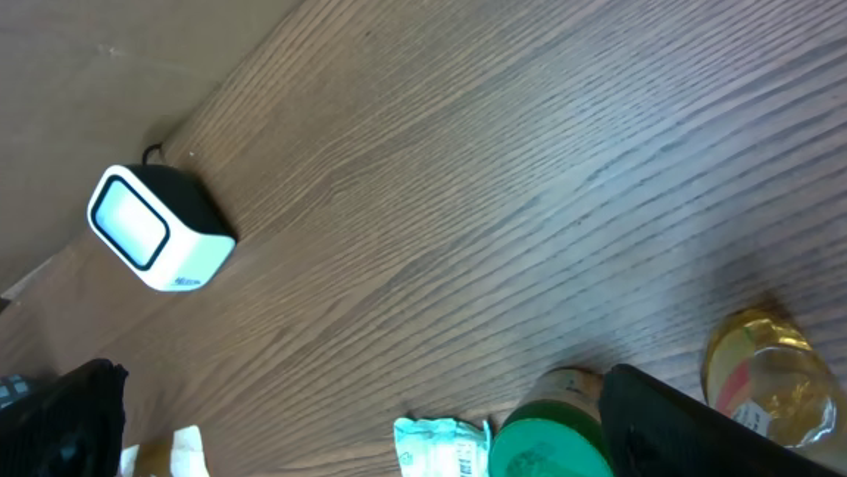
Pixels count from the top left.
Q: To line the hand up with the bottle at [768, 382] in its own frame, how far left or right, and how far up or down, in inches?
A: Right by 6.6 inches, down by 3.1 inches
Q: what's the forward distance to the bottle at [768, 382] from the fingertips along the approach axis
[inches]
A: 3.3 inches
